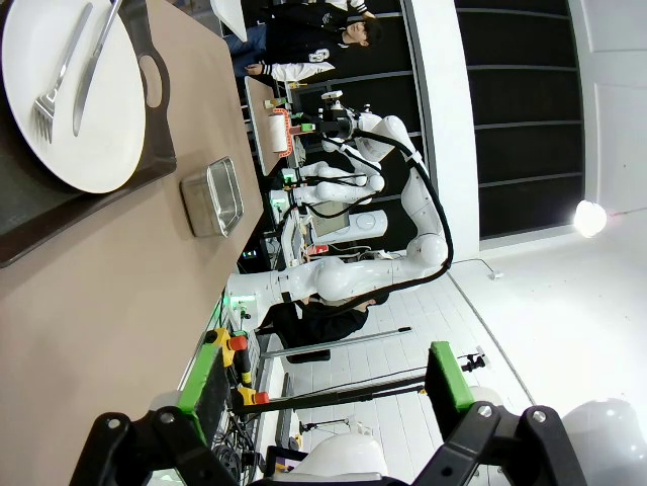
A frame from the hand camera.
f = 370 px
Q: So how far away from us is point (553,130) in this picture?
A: 14.5 feet
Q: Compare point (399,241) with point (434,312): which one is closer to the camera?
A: Point (434,312)
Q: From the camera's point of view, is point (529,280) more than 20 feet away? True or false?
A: False
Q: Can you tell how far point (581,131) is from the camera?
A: 14.3 feet
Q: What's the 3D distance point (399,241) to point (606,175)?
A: 11.0 feet
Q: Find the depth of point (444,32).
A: 13.3 feet
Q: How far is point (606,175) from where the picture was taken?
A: 13.5 feet
